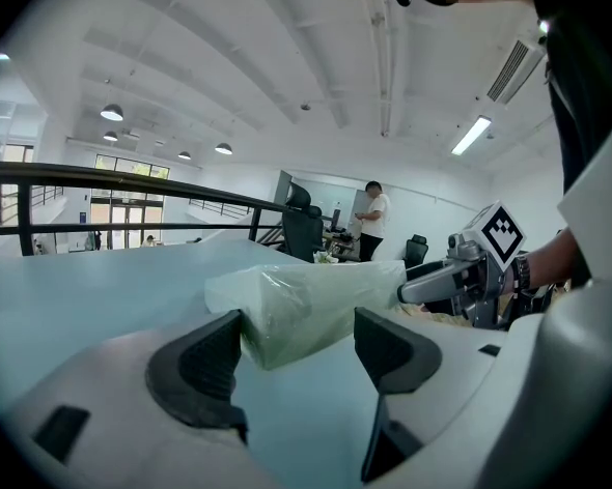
> Would you say the surface at (326, 135) sits under 9.2 m away from the camera? Return a boolean.
true
> Checking: how far is the surface at (427, 224) from the surface at (195, 146)?
around 9.31 m
> What distance separates the surface at (241, 133) from the surface at (326, 135)?
around 3.35 m
> Say which is nearer to the lens: the surface at (241, 133) or the surface at (210, 214).
the surface at (241, 133)
